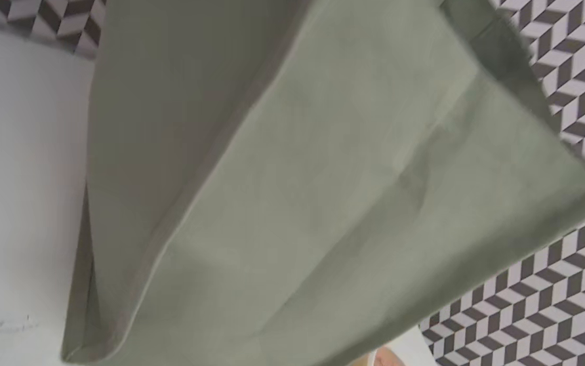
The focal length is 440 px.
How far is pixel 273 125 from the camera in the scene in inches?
6.56

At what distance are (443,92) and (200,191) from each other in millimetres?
95

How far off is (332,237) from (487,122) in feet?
0.247

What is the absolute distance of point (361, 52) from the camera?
0.158 metres

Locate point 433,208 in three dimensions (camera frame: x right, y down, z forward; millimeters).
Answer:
(64, 13, 219)

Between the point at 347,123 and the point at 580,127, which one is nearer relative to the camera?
the point at 347,123

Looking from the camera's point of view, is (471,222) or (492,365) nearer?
(471,222)

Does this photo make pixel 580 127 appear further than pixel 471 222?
Yes

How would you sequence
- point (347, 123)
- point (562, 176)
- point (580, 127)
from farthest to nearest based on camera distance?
point (580, 127), point (562, 176), point (347, 123)

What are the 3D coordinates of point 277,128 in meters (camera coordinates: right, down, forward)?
(-0.006, -0.017, 0.168)

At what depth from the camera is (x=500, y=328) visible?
0.720 meters

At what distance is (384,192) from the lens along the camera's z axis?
0.207 meters

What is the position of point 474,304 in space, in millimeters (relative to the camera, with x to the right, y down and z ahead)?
(289, 188, 744)

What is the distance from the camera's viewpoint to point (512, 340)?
0.710 meters

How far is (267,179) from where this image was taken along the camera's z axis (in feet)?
0.598

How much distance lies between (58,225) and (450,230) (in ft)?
0.999

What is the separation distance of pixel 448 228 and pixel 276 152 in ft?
0.341

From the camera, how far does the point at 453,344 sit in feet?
2.474

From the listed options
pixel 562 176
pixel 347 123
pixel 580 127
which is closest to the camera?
pixel 347 123

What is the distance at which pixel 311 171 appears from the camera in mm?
185

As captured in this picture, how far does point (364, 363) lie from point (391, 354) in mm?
60

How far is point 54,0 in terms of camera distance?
469 millimetres

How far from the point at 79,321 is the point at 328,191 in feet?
0.769
